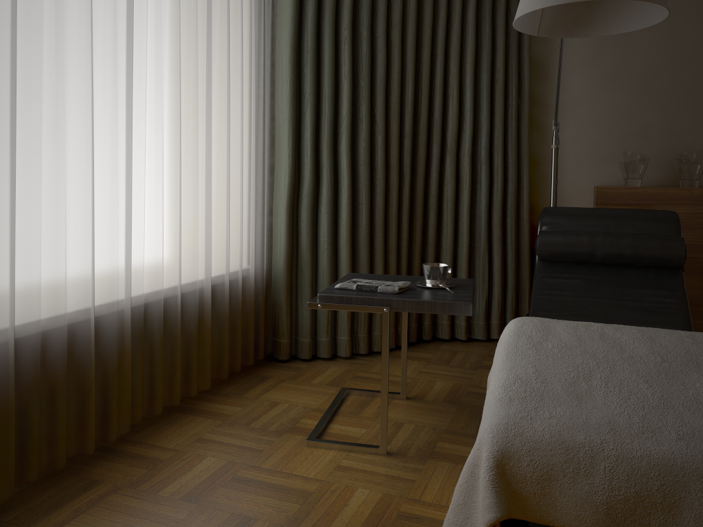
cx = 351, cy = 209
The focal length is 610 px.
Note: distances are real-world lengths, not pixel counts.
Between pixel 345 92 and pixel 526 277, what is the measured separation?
1512mm

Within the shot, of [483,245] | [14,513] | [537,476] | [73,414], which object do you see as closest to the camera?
[537,476]

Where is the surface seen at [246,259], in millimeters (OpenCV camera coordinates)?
(-484, 230, 2787)

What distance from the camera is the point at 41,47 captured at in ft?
5.55

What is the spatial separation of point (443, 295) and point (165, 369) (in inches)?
42.6

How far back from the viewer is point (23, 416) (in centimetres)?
170

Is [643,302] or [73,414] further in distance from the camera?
[643,302]

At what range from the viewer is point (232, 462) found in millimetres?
1933

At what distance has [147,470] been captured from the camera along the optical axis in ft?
6.13

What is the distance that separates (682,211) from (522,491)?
226cm

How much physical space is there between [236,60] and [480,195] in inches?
61.4

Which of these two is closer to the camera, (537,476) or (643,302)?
(537,476)

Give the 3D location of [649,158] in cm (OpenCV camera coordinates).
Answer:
(158, -27, 321)

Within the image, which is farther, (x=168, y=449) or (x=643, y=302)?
(x=643, y=302)

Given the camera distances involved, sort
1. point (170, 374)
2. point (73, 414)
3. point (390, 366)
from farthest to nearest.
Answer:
point (390, 366), point (170, 374), point (73, 414)

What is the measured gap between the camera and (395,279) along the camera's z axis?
2.38m

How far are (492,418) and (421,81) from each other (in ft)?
7.20

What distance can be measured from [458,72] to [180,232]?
181 centimetres

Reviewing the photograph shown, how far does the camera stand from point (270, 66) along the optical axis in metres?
2.94

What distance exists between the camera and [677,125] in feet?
11.3

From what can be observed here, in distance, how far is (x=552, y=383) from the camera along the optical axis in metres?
1.45

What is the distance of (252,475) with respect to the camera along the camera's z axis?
1847mm

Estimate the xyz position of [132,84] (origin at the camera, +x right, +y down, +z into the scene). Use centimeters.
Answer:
(-73, -42, 203)
